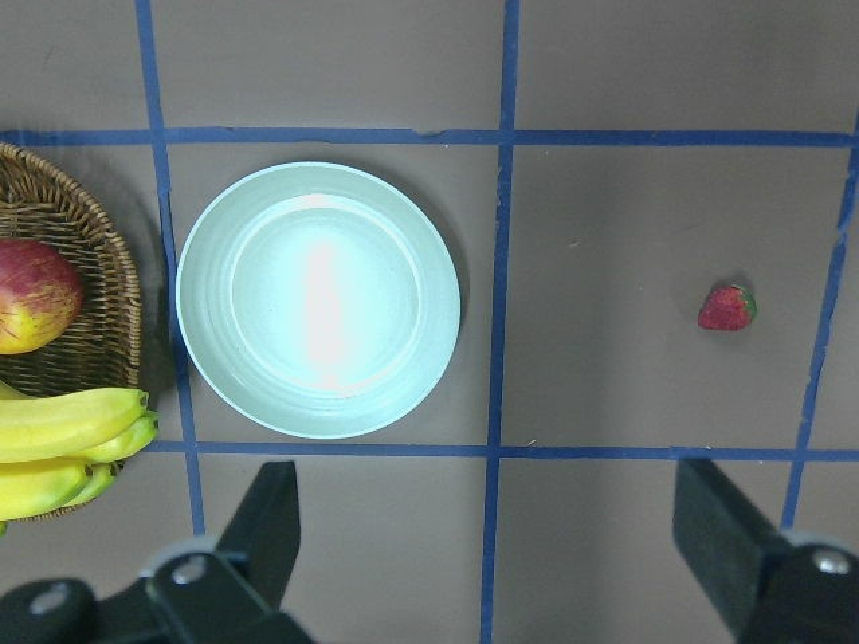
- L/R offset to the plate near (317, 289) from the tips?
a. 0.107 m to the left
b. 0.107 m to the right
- a
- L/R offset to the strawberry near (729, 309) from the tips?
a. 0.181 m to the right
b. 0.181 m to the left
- a
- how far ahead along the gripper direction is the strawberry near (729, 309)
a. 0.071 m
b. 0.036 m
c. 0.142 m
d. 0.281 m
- d
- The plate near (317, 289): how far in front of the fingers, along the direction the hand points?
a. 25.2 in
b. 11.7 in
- b
